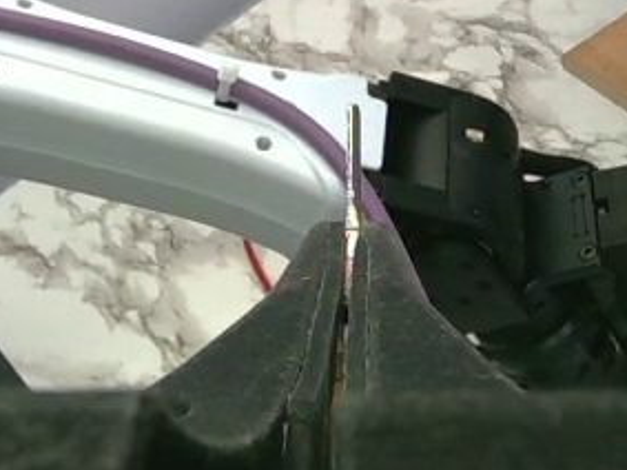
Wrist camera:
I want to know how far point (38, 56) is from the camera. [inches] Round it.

Roughly 12 in.

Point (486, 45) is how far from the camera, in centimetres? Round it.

Looks like 78 cm.

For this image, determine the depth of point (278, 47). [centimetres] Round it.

The camera is 86 cm from point (278, 47).

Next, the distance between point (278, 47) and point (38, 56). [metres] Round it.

0.58 m or so.

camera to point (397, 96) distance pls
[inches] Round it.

Somewhere near 13 in.

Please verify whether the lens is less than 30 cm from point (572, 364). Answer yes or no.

No.

